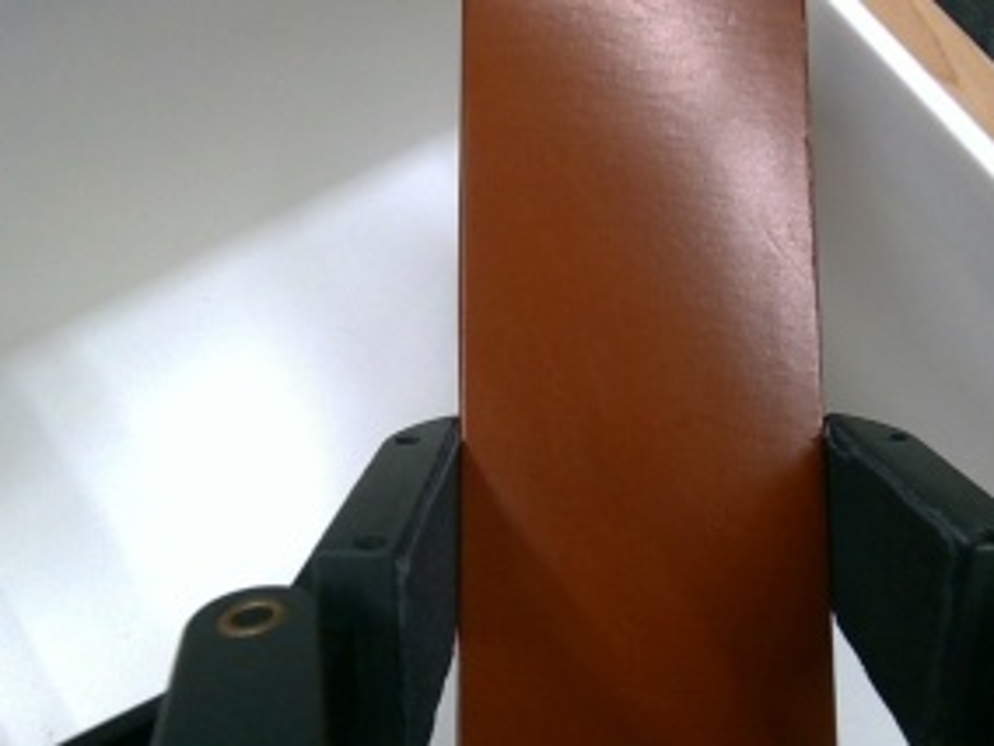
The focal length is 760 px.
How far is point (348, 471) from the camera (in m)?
0.172
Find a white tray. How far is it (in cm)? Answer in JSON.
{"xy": [99, 211], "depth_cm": 15.1}
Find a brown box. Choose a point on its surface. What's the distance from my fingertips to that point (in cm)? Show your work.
Where the fingertips would meet: pixel (636, 465), depth ≈ 11.2 cm
Brown box: pixel (642, 422), depth ≈ 9.4 cm
Ahead = object depth - fingertip depth = 9.4 - 11.2 = -1.8 cm
Right of the fingertips ≈ -0.1 cm
Down from the fingertips ≈ -0.6 cm
Total distance = sqrt(ahead^2 + right^2 + down^2) = sqrt((-1.8)^2 + (-0.1)^2 + (-0.6)^2) = 1.9 cm
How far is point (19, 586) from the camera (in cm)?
15.6
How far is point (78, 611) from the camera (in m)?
0.156
